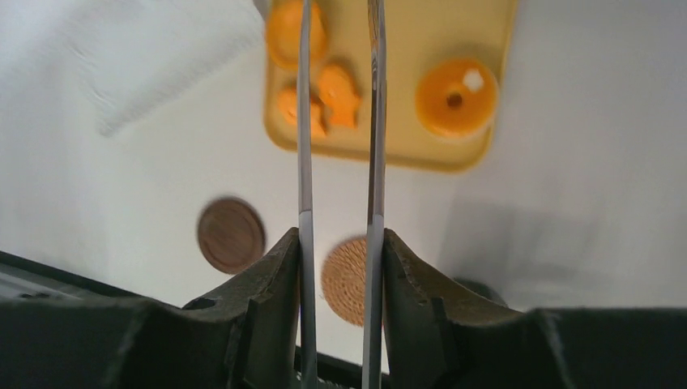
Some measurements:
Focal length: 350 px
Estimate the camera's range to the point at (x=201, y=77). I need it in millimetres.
Roughly 371 mm
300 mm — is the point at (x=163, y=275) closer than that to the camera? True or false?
False
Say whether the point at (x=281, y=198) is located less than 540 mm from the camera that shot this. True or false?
True
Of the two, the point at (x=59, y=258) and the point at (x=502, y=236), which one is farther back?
The point at (x=59, y=258)
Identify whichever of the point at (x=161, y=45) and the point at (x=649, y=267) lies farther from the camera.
The point at (x=161, y=45)
